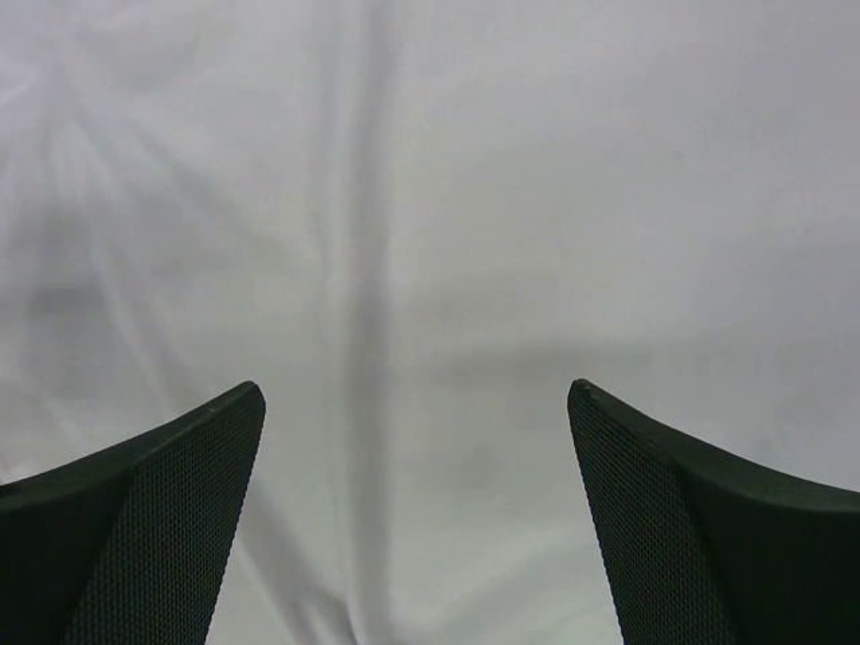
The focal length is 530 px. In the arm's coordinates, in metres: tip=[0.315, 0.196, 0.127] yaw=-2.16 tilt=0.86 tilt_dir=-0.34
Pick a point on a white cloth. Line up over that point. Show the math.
White cloth: pixel (407, 214)
Where the gripper would land: (484, 354)
Error right in the picture: about -0.038 m
Error up in the picture: about 0.069 m
Picture right, in the arm's axes = (cos(yaw), sin(yaw)) = (cos(-2.16), sin(-2.16)) = (-0.556, -0.831)
Picture up, in the arm's axes = (-sin(yaw), cos(yaw)) = (0.831, -0.556)
Move = error right * picture right + error up * picture up = -0.038 * (-0.556, -0.831) + 0.069 * (0.831, -0.556) = (0.078, -0.007) m
Goal = tip + move = (0.315, 0.196) + (0.078, -0.007) = (0.393, 0.189) m
Distance to move = sqrt(0.078^2 + (-0.007)^2) = 0.078 m
Lined up already (within 0.02 m)? 0.078 >= 0.02, so no
